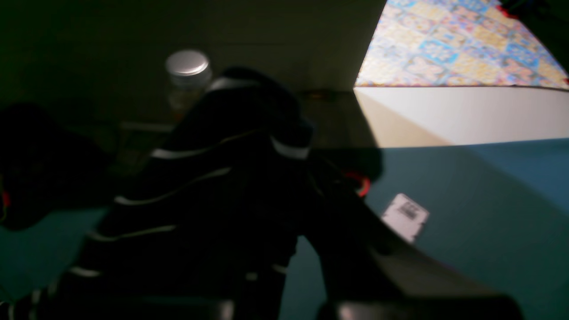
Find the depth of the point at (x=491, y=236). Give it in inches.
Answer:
13.1 inches.
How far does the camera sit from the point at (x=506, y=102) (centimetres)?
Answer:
52.3 centimetres.
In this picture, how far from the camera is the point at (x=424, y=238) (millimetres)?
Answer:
319 millimetres.
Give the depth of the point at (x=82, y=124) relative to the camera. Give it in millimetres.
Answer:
372 millimetres.
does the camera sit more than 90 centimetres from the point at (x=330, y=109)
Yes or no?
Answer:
No.
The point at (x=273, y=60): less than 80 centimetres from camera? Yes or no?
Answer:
Yes.
